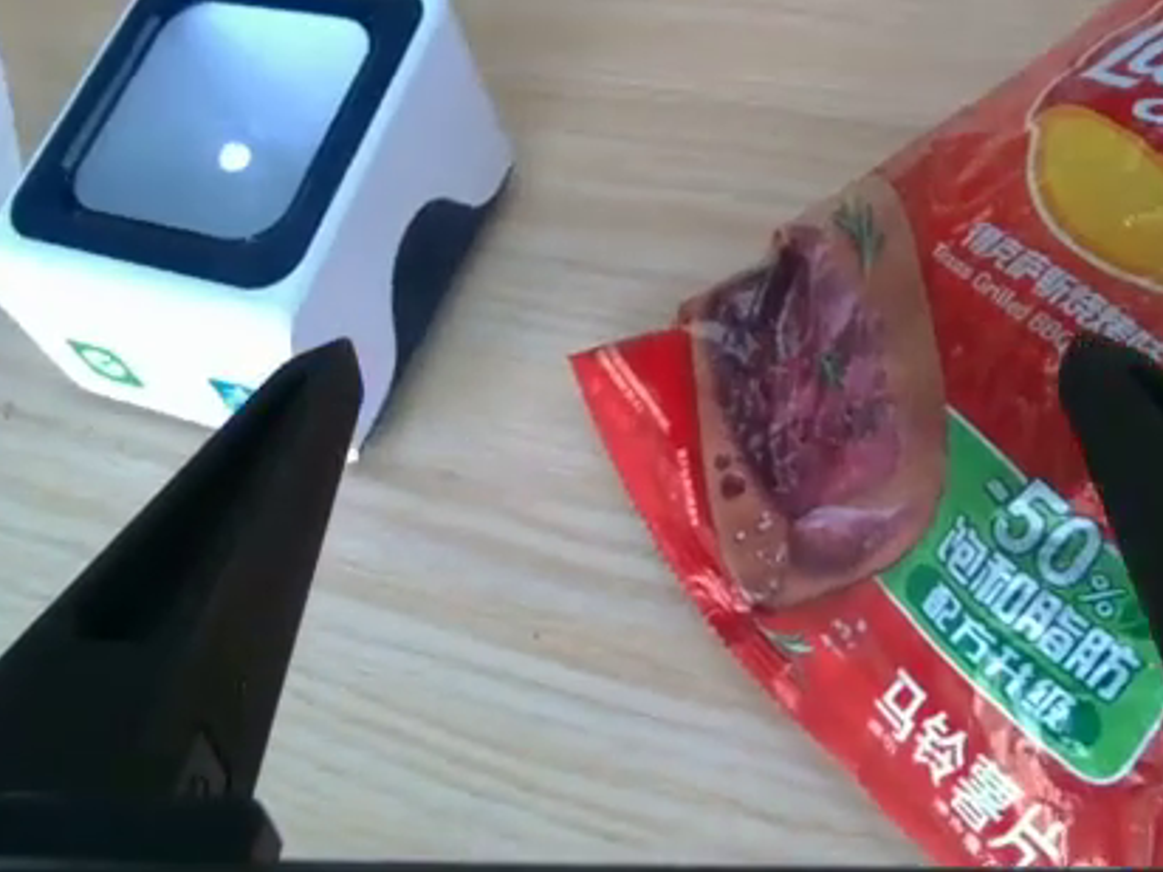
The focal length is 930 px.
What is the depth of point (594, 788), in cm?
20.5
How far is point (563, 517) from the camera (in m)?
0.236
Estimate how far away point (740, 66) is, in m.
0.301
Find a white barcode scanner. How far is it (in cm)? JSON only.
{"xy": [246, 210], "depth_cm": 22.0}
